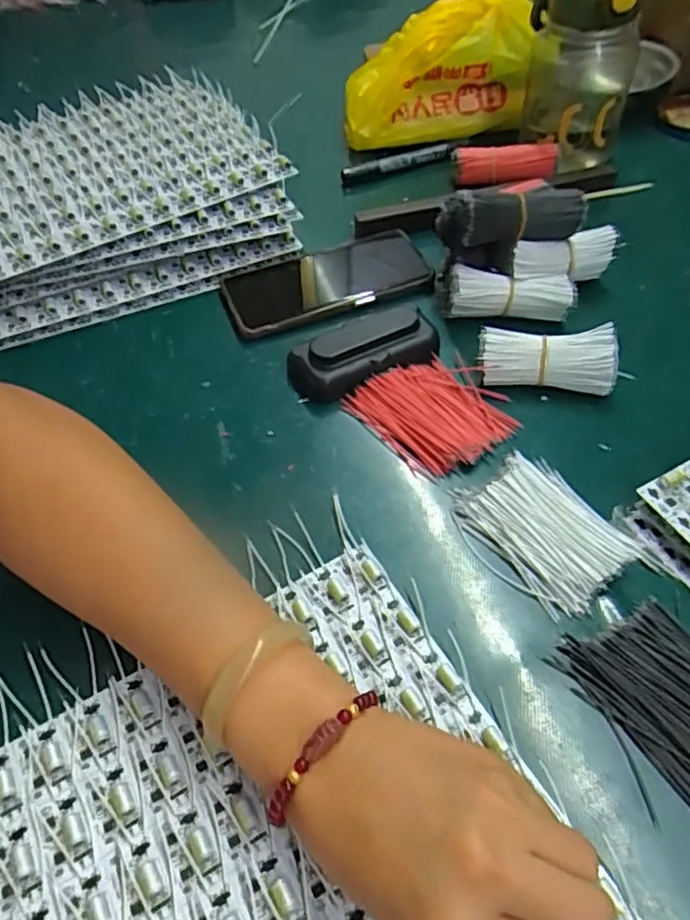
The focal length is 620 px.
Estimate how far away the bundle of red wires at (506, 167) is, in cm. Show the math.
Opposite edges: (453, 168), (557, 161)
Actual span ≈ 9.5 cm
Span in the image = √((557 - 453)² + (168 - 161)²) = 104 px
Distance from the camera = focal length × actual span / span in the image = 620 × 9.5 / 104 = 56.6 cm
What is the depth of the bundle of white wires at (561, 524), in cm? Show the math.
Opposite edges: (464, 490), (584, 613)
Actual span ≈ 9.9 cm
Span in the image = √((584 - 464)² + (613 - 490)²) = 172 px
Distance from the camera = focal length × actual span / span in the image = 620 × 9.9 / 172 = 35.7 cm
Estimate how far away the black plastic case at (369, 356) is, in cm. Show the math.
Opposite edges: (290, 385), (432, 324)
Actual span ≈ 11.1 cm
Span in the image = √((432 - 290)² + (385 - 324)²) = 155 px
Distance from the camera = focal length × actual span / span in the image = 620 × 11.1 / 155 = 44.4 cm
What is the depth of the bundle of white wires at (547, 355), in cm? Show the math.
Opposite edges: (478, 359), (618, 359)
Actual span ≈ 9.5 cm
Span in the image = 618 - 478 = 140 px
Distance from the camera = focal length × actual span / span in the image = 620 × 9.5 / 140 = 42.1 cm
